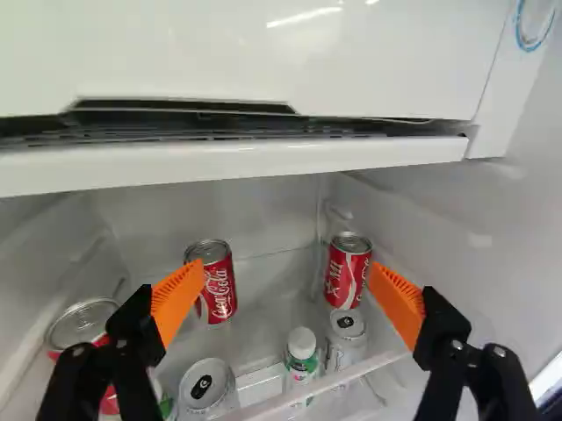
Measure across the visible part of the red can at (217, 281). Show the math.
Actual size ≈ 11.3 cm
Edge pixels: (202, 241), (231, 317)
Apparent size = sqrt((231 - 202)^2 + (317 - 241)^2) = 81 px
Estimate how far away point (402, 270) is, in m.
0.273
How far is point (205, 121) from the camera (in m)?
0.093
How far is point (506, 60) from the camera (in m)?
0.119
